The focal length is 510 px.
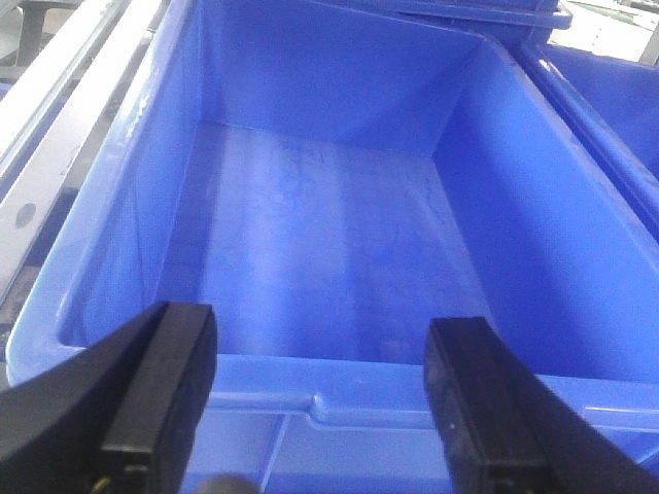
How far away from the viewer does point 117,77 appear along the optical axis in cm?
66.9

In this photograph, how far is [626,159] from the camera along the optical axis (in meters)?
0.39

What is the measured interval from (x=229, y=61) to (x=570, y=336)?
1.473 feet

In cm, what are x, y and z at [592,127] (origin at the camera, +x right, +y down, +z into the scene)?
(23.2, -8.4, 43.8)

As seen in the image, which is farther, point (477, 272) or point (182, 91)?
point (477, 272)

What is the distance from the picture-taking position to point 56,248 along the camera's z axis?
233mm

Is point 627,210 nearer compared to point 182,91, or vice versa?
point 627,210

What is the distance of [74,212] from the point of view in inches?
9.97

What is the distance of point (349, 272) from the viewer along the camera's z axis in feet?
1.63

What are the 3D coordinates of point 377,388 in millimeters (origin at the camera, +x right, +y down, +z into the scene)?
(25, 69, 218)

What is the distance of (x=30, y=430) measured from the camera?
64mm

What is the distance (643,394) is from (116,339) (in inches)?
10.07

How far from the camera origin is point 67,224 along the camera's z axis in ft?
0.81

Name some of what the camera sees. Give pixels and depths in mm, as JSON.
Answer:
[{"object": "empty blue bin", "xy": [319, 247], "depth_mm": 514}]

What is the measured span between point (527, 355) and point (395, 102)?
34.2 centimetres

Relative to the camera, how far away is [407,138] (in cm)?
66.8

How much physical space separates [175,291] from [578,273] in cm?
32.1

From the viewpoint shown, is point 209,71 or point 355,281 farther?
point 209,71
